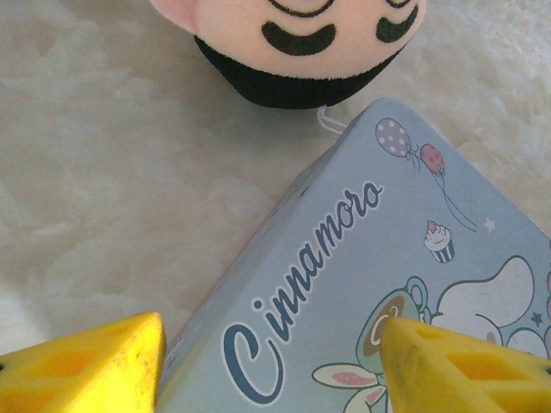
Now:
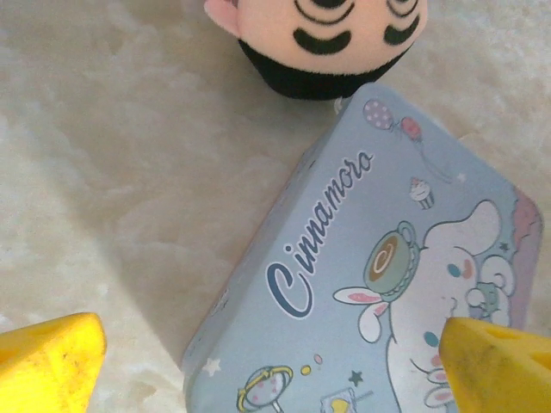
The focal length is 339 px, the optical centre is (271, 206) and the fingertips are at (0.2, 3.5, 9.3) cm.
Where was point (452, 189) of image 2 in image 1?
[477, 240]
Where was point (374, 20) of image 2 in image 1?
[364, 11]
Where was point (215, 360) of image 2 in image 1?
out of view
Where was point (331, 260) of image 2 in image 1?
[315, 324]
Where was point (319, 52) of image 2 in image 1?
[296, 52]
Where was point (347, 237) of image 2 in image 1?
[339, 294]
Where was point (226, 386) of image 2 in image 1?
out of view
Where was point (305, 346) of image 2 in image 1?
out of view
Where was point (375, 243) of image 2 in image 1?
[376, 304]
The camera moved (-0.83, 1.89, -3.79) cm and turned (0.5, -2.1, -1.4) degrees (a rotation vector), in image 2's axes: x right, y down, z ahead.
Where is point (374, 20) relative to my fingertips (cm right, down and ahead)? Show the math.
Same point in image 1: (364, 11)
Lens distortion: small
With the camera's turn undone = (364, 11) rotated by (-0.5, 2.1, 1.4) degrees = (382, 15)
Parallax in x = 382 − 374 = 8 px, too small to triangulate
Depth ≈ 17.9 cm
Right of the camera ≈ 5.5 cm
Down from the camera ≈ -10.0 cm
Offset = (right, down, depth) − fingertips = (5.5, -10.0, 17.9) − (0.2, 3.5, 9.3) = (5.3, -13.5, 8.6) cm
If I closed now, would that point be between the fingertips? no
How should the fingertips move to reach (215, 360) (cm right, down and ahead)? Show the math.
Same point in image 1: out of view, so can't triangulate
Depth ≈ 11.8 cm
Right of the camera = (x − centre x) × depth ÷ focal length = (215 − 271) × 11.8 ÷ 339 = -1.9 cm
Down from the camera = (y − centre y) × depth ÷ focal length = (360 − 206) × 11.8 ÷ 339 = 5.4 cm
Offset = (right, down, depth) − fingertips = (-1.9, 5.4, 11.8) − (0.2, 3.5, 9.3) = (-2.1, 1.9, 2.5) cm
If I closed now, would that point be between the fingertips? no
